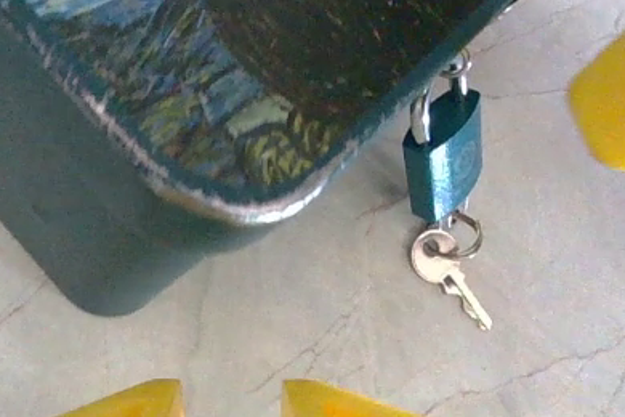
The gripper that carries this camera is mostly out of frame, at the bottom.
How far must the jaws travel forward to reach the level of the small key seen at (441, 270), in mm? Around 73 millimeters forward.
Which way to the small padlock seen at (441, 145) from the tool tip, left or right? It's right for the small padlock seen at (441, 145).
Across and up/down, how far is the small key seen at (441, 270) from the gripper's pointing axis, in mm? Move the gripper 57 millimeters to the right and 25 millimeters down.
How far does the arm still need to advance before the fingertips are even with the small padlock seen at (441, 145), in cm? It's 6.8 centimeters.
